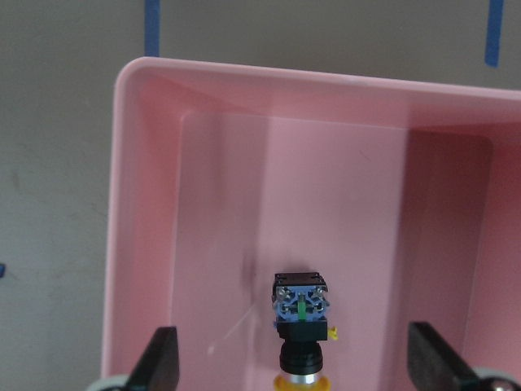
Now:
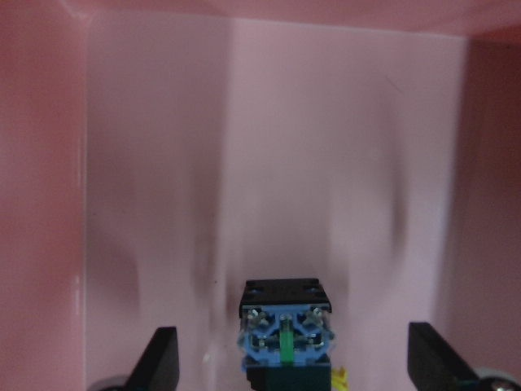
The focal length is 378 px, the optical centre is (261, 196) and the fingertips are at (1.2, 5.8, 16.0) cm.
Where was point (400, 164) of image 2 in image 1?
[369, 204]
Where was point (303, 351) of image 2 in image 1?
[311, 313]
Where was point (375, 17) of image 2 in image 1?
[354, 119]
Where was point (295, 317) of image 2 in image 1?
[306, 293]
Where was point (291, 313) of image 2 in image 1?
[304, 291]
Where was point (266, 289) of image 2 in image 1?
[288, 278]
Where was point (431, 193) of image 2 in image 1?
[387, 221]
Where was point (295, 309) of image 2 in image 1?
[307, 289]
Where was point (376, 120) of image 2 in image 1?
[354, 177]
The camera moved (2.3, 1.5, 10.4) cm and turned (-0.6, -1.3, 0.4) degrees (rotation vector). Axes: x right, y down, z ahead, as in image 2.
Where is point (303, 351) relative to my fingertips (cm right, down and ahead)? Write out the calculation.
Same point in image 1: (311, 313)
Lens distortion: small
Corrected for the turn = (311, 313) rotated by (0.6, 1.3, -0.4) degrees = (320, 309)
Disparity in y = 309 - 351 = -42 px
Pixels from centre = 309 - 196 = 113 px
Depth = (focal length · move down - pixels from centre · move ahead) / disparity = (378 · 1.5 - 113 · 10.4) / (-42) = (567 - 1175.2) / (-42) = -608.2 / (-42) = 14.5 cm
Right of the camera = (x - centre x) · depth / focal length = (303 - 261) · 14.5 / 378 = 1.6 cm
Down from the camera = (y - centre y) · depth / focal length = (351 - 196) · 14.5 / 378 = 5.9 cm
From the fingertips = (right, down, depth) - fingertips = (1.6, 5.9, 14.5) - (1.2, 5.8, 16.0) = (0.4, 0.1, -1.5) cm
Between the fingers? yes
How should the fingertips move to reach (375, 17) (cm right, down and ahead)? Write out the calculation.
Same point in image 1: (354, 119)
Lens distortion: small
Corrected for the turn = (354, 119) rotated by (0.6, 1.3, -0.4) degrees = (363, 114)
Disparity in y = 114 - 17 = 97 px
Pixels from centre = 114 - 196 = -82 px
Depth = (focal length · move down - pixels from centre · move ahead) / disparity = (378 · 1.5 - (-82) · 10.4) / 97 = (567 - (-852.8)) / 97 = 1419.8 / 97 = 14.6 cm
Right of the camera = (x - centre x) · depth / focal length = (375 - 261) · 14.6 / 378 = 4.4 cm
Down from the camera = (y - centre y) · depth / focal length = (17 - 196) · 14.6 / 378 = -6.9 cm
From the fingertips = (right, down, depth) - fingertips = (4.4, -6.9, 14.6) - (1.2, 5.8, 16.0) = (3.2, -12.7, -1.4) cm
Between the fingers? no
